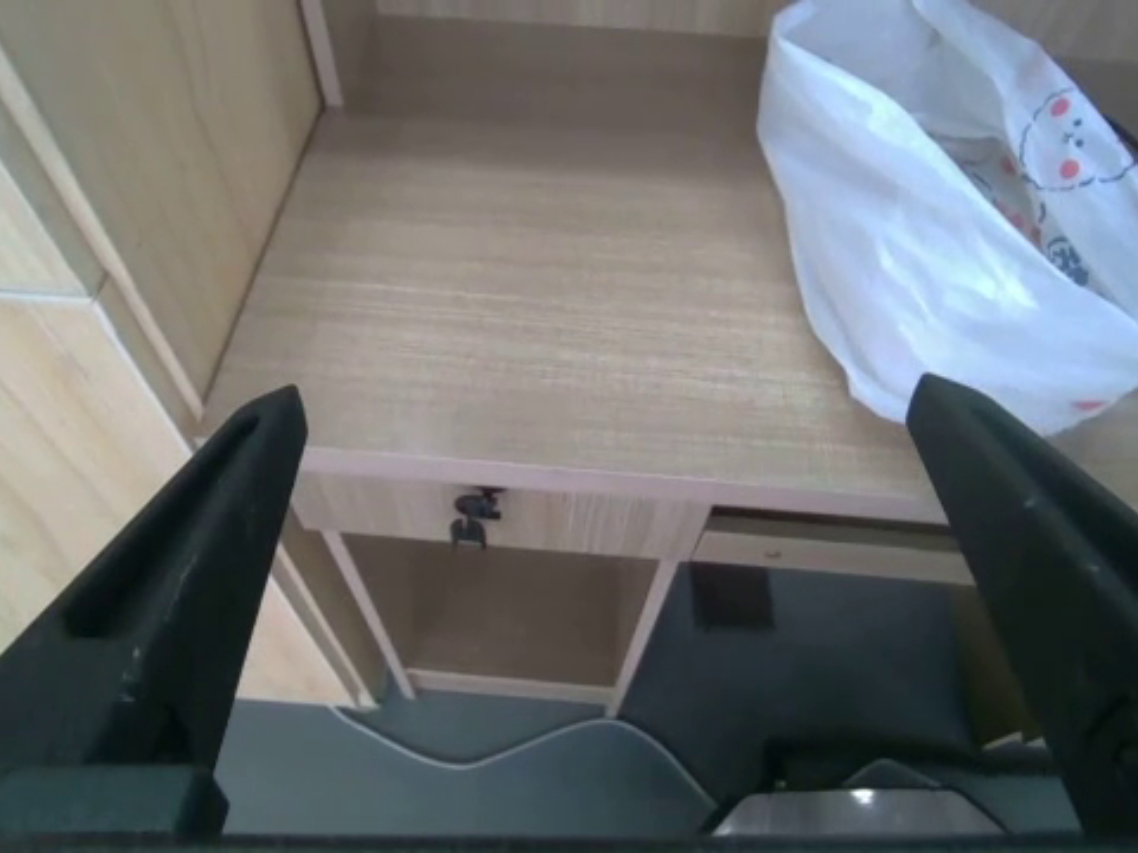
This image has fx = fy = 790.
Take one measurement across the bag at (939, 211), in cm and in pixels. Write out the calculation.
Actual span ~ 20.2 cm
Edges: (801, 287), (1105, 122)
Span in the image = sqrt((1105 - 801)**2 + (287 - 122)**2) = 346 px
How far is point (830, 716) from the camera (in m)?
1.07
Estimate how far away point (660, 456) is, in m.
0.46
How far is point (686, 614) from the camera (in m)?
1.15
